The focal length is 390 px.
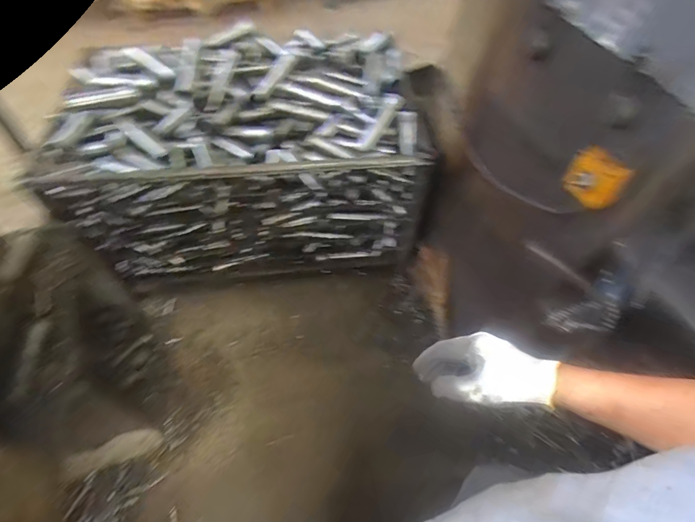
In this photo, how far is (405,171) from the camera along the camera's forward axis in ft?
3.848

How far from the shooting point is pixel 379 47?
127.4cm

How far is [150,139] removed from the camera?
113.5 centimetres

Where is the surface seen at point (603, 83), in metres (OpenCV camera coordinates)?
(0.399, -0.278, 0.608)

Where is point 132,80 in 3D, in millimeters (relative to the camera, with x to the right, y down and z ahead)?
(-633, -531, 1143)

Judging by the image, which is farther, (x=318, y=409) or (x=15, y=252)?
(x=318, y=409)

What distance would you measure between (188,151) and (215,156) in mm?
76

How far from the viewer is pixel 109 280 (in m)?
1.294

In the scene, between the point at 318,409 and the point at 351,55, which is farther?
the point at 318,409

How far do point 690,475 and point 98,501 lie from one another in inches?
53.82

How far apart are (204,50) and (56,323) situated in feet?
2.810

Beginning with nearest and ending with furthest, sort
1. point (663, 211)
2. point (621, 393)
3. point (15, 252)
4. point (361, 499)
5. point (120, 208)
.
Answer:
point (621, 393), point (663, 211), point (15, 252), point (120, 208), point (361, 499)

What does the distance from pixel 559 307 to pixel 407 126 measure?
2.050 ft

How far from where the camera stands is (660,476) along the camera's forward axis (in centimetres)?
22.8

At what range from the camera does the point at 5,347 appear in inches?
31.14

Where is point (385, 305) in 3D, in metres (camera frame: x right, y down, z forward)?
(0.149, 0.173, 1.526)

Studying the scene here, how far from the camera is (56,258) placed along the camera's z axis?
38.50 inches

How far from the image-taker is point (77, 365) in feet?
2.814

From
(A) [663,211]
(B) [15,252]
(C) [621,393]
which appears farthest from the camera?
(B) [15,252]

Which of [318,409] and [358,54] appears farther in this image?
[318,409]

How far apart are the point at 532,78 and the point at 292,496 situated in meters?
1.306

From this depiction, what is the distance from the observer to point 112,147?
44.20 inches

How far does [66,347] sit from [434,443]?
1.076 meters
